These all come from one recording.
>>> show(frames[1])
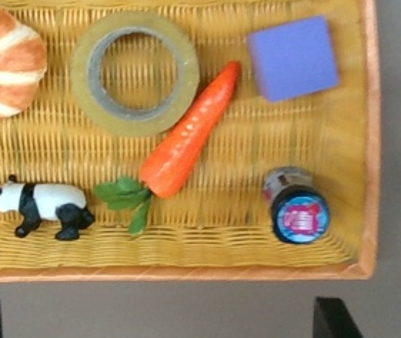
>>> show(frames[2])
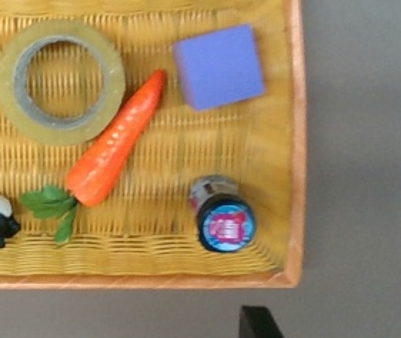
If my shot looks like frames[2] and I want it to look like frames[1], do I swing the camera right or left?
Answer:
left
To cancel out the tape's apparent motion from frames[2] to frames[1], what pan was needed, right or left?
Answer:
right
